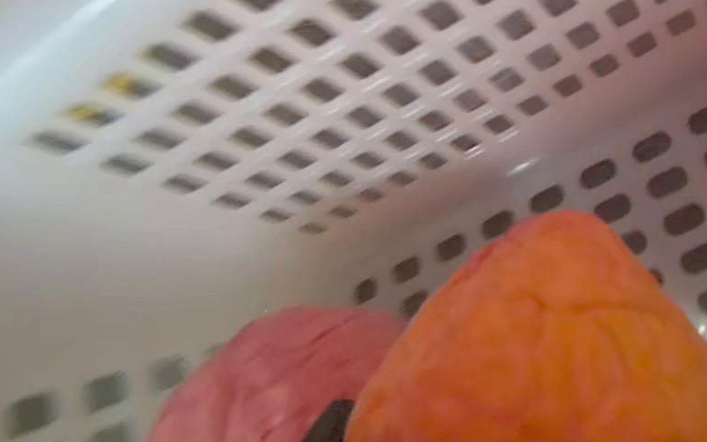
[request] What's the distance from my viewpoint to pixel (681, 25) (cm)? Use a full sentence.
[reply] Pixel (681, 25) lies at roughly 12.7 cm from the camera.
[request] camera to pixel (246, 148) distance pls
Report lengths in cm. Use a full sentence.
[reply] The depth of pixel (246, 148) is 15.2 cm.
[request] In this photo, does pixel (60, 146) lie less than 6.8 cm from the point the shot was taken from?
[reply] no
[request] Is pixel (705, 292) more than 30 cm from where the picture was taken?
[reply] no
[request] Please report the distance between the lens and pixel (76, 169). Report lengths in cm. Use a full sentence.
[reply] Pixel (76, 169) appears at a camera distance of 14.8 cm.
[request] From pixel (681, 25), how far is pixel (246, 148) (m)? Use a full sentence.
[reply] Measured point to point, pixel (681, 25) and pixel (246, 148) are 0.106 m apart.
